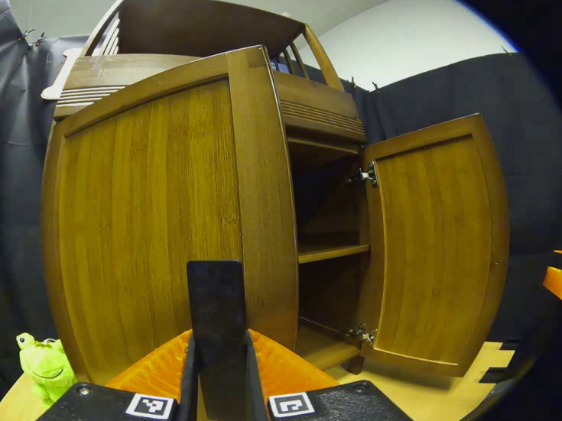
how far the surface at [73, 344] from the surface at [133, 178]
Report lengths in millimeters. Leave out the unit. 226
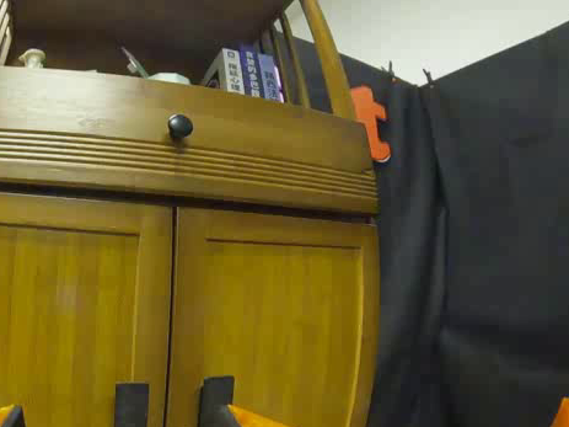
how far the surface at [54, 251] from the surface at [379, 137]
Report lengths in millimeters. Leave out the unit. 1086
